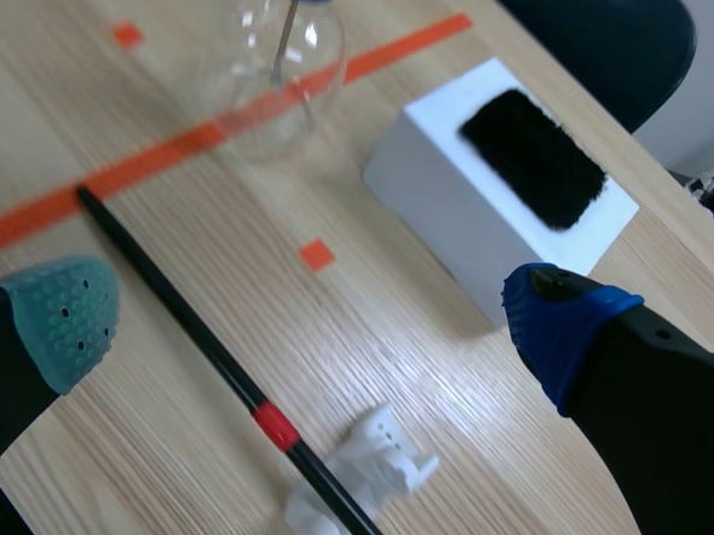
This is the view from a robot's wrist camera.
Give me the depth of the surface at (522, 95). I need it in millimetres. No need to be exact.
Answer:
331
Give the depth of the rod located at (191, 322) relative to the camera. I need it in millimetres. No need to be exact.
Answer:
261
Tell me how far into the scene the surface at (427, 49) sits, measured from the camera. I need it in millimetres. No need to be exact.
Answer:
451
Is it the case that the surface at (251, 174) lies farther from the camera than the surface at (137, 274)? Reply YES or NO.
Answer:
YES
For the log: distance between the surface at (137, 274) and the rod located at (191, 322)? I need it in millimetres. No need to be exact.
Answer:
49
